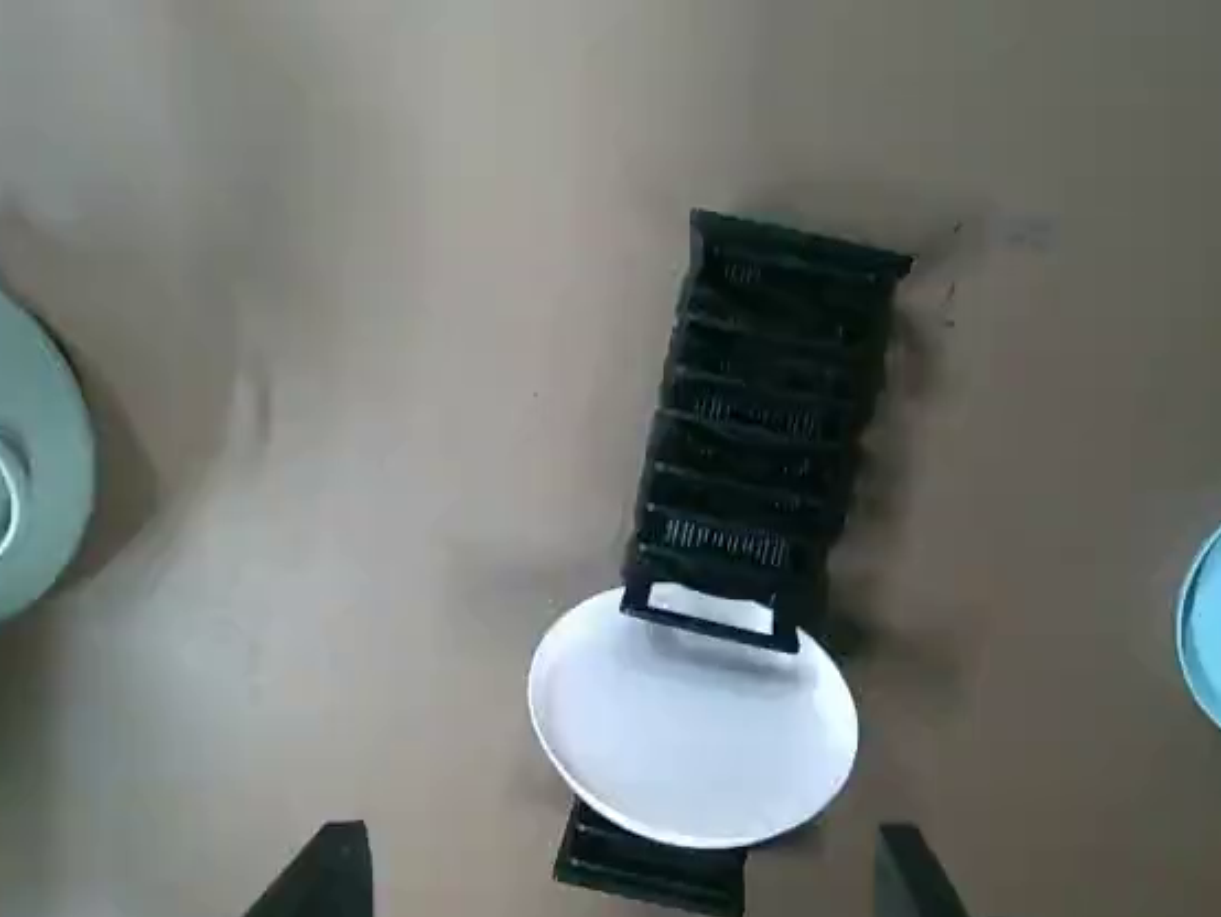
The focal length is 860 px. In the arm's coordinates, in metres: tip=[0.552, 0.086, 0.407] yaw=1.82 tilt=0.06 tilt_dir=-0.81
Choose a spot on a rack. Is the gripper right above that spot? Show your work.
Rack: pixel (772, 422)
Spot straight below the gripper: (694, 538)
Gap right in the image: about 0.046 m
Gap up in the image: about 0.068 m
Image right, in the arm's axes = (cos(yaw), sin(yaw)) = (cos(1.82), sin(1.82)) = (-0.247, 0.969)
Image up, in the arm's axes = (-sin(yaw), cos(yaw)) = (-0.969, -0.247)
Move = gap right * image right + gap up * image up = 0.046 * (-0.247, 0.969) + 0.068 * (-0.969, -0.247) = (-0.077, 0.028) m
Target = tip + move = (0.552, 0.086) + (-0.077, 0.028) = (0.475, 0.114) m
Distance to move = sqrt((-0.077)^2 + 0.028^2) = 0.082 m
Lined up (within 0.02 m)? 0.082 >= 0.02, so no
